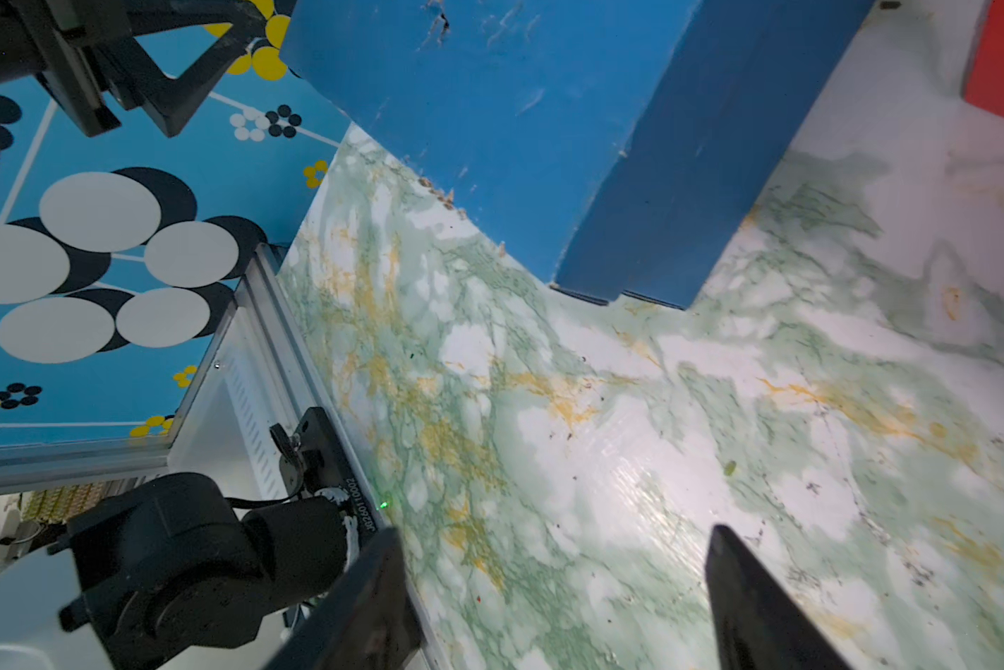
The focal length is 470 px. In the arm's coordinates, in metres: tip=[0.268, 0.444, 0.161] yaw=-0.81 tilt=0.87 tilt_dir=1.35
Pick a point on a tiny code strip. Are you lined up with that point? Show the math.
Tiny code strip: pixel (365, 505)
Going straight down, the gripper lands at: (725, 469)
Gap right in the image ≈ -0.263 m
Gap up in the image ≈ -0.045 m
Image right, in the arm's axes = (cos(yaw), sin(yaw)) = (cos(-0.81), sin(-0.81)) = (0.689, -0.724)
Image up, in the arm's axes = (-sin(yaw), cos(yaw)) = (0.724, 0.689)
Move = gap right * image right + gap up * image up = -0.263 * (0.689, -0.724) + (-0.045) * (0.724, 0.689) = (-0.214, 0.159) m
Goal = tip + move = (0.268, 0.444) + (-0.214, 0.159) = (0.054, 0.603) m
Length of the move = sqrt((-0.214)^2 + 0.159^2) = 0.267 m
Lined up (within 0.02 m)? 0.267 >= 0.02, so no
